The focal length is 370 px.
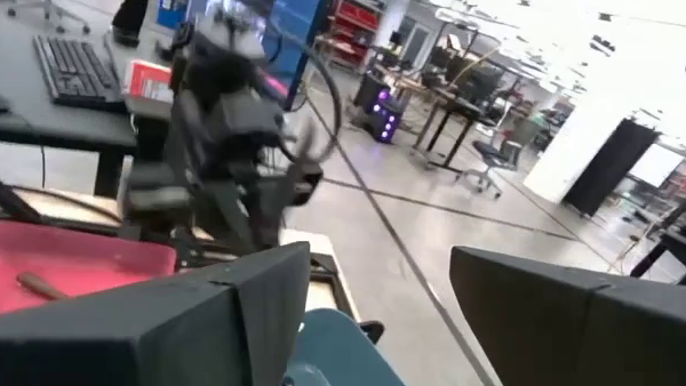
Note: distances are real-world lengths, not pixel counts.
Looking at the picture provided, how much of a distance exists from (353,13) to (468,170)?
9.393ft

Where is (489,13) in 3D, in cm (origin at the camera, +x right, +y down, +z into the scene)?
(207.7, -254.4, 517.8)

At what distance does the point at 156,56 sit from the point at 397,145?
452.4cm

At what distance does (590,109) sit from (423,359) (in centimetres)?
492.0

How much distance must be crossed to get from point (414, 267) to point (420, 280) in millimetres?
140

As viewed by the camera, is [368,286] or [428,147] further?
[428,147]

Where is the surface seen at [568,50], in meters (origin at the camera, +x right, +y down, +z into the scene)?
(3.156, -1.989, 5.083)

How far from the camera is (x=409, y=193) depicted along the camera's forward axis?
410.1 centimetres

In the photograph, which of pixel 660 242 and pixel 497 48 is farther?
pixel 497 48

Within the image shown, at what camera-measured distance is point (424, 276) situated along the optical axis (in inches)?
108.80

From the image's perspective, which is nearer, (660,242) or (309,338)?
(309,338)

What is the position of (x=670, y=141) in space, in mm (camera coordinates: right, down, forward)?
(4179, -664, 4598)

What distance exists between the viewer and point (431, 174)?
5.04 m

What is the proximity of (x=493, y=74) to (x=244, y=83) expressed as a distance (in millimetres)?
4855

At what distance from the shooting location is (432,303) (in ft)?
8.27

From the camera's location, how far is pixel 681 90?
4.44 meters

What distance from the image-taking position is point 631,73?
4.73 meters

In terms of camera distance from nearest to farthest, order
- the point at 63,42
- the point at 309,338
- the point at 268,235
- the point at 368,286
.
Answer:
the point at 268,235 → the point at 309,338 → the point at 63,42 → the point at 368,286

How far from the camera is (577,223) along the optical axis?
5.51 meters

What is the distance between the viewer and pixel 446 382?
1.96 m

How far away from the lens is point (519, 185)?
605.4 centimetres

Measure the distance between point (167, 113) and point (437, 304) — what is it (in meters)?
2.17

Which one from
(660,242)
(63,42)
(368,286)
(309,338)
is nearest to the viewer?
(309,338)
